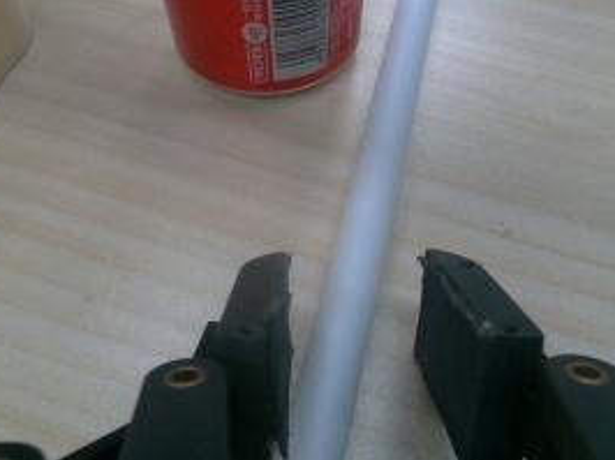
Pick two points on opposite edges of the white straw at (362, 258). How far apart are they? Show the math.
Actual span ≈ 1.2 cm
Edges: (332, 252), (382, 263)
Span in pixels = √((382 - 332)² + (263 - 252)²) = 51 px
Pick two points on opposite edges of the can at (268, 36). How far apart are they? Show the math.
Actual span ≈ 5.0 cm
Edges: (174, 36), (357, 36)
Span in pixels = 357 - 174 = 183 px
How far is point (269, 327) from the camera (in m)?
0.07
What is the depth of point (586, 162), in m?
0.14
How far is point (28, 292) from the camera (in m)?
0.12
